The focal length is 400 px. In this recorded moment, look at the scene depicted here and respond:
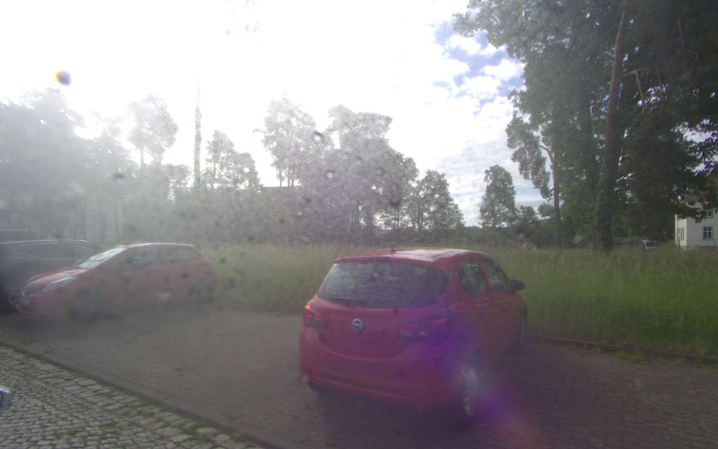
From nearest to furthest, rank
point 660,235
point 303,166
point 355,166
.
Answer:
point 660,235, point 303,166, point 355,166

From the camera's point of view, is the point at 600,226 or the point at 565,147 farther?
the point at 565,147

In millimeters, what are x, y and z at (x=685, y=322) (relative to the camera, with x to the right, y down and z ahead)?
(4661, 1340, 5579)

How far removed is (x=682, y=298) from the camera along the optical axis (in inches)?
246

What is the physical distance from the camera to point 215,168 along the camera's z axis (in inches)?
2954

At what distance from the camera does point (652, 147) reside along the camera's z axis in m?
17.0

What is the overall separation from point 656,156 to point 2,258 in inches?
892

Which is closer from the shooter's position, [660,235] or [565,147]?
[660,235]

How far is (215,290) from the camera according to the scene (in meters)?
10.2

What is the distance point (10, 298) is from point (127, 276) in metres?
2.91

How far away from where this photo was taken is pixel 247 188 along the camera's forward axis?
236 feet

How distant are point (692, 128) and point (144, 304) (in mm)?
20877

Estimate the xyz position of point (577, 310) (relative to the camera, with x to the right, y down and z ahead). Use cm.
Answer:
(351, 133, 630)

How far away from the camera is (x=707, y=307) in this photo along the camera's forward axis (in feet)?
19.0

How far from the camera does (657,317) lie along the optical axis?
18.9 ft

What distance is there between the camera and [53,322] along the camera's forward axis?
774 cm

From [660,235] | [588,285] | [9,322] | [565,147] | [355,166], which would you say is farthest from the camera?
[355,166]

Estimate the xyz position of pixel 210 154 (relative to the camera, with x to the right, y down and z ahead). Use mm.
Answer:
(-27650, -12424, 74131)

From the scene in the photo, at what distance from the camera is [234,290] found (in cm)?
984

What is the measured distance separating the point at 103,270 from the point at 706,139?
2873 centimetres

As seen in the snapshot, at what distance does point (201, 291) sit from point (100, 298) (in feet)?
7.39

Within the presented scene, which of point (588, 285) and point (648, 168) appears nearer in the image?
point (588, 285)

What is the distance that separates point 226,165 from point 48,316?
70.9m
